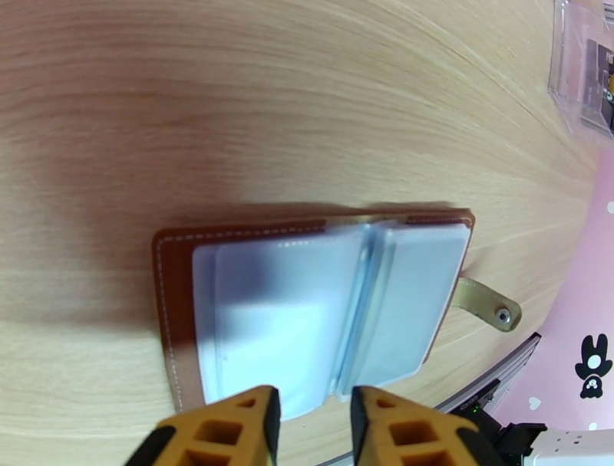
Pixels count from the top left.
horizontal and vertical end effector correction for the card holder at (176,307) (cm; positive means left and down): (+4, -2)
